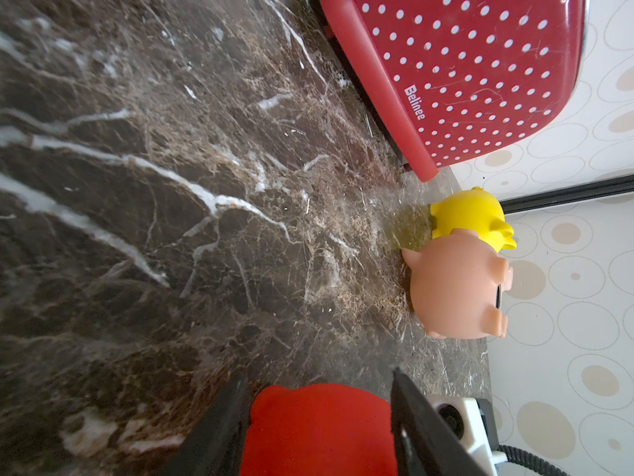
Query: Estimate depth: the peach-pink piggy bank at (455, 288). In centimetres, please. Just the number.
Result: 27.7
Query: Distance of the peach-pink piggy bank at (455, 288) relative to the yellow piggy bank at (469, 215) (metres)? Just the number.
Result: 0.188
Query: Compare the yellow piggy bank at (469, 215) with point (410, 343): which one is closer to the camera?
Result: point (410, 343)
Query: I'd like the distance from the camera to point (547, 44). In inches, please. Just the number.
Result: 9.3
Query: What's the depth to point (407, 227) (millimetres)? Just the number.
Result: 372
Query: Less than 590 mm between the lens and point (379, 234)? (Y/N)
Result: Y
